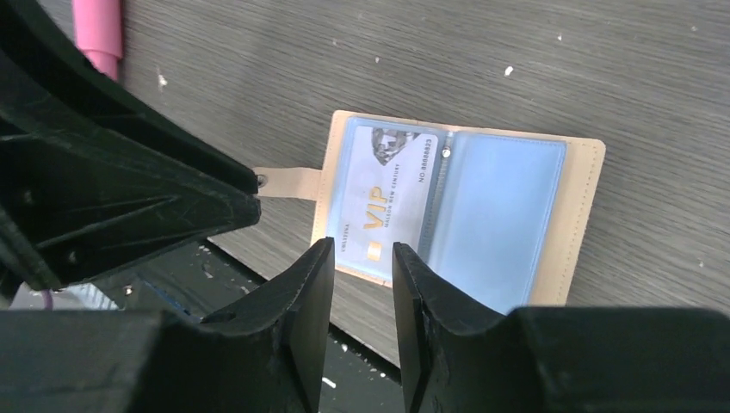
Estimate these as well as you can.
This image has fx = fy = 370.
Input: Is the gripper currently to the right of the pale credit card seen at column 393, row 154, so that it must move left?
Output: no
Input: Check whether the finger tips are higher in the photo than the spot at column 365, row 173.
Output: no
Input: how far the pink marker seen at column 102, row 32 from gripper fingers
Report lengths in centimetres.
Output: 32 centimetres
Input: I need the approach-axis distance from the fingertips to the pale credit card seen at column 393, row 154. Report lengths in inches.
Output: 3 inches
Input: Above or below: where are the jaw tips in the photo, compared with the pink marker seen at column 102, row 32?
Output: below
